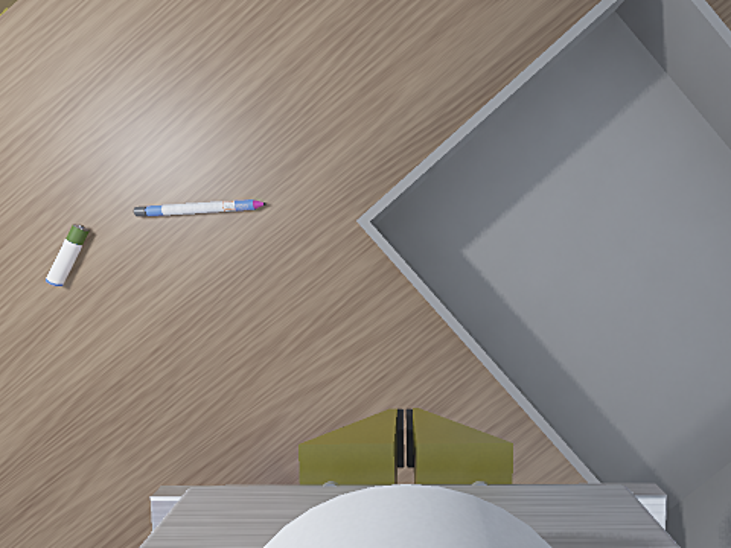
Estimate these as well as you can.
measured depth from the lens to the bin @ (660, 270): 30.4 cm
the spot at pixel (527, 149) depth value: 30.5 cm
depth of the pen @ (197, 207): 32.5 cm
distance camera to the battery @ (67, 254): 33.3 cm
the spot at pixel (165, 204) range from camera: 33.4 cm
